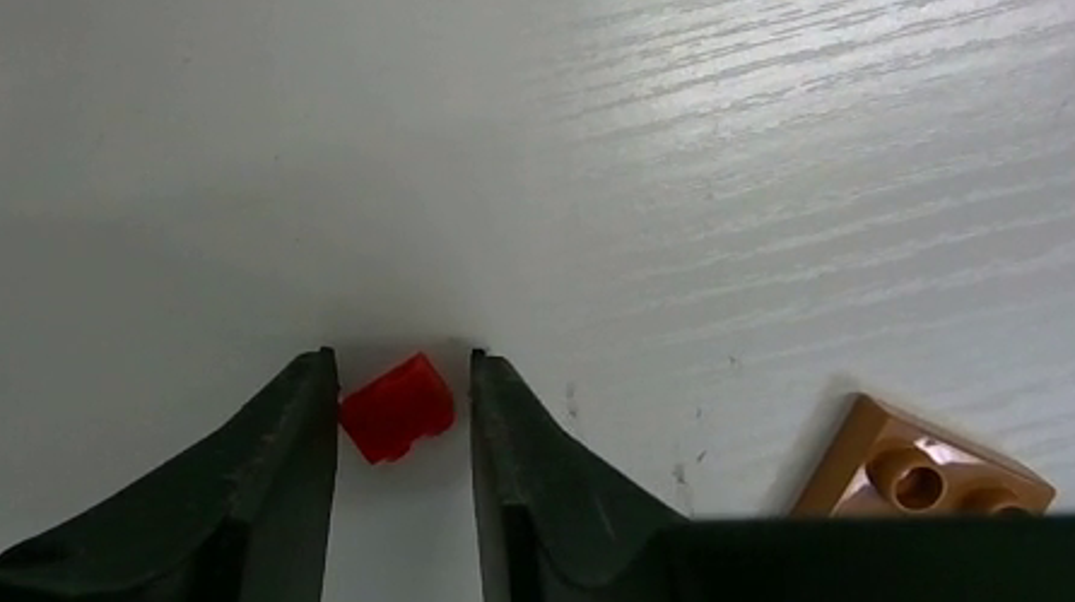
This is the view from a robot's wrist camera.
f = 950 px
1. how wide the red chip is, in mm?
11
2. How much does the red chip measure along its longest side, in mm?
17
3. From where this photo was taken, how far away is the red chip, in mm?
148
